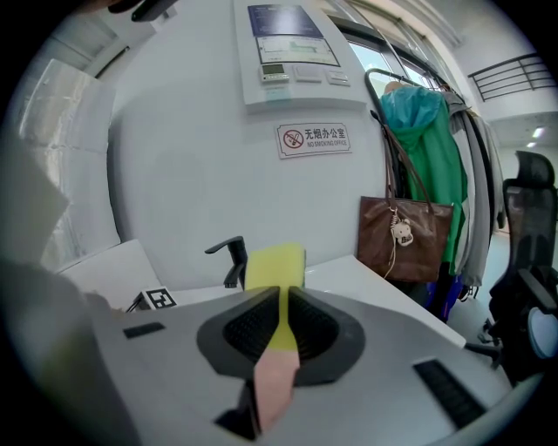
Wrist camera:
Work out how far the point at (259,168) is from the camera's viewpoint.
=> Roughly 38.3 centimeters.
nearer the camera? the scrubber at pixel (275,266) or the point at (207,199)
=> The scrubber at pixel (275,266).
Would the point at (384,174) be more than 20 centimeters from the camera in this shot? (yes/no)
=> Yes.
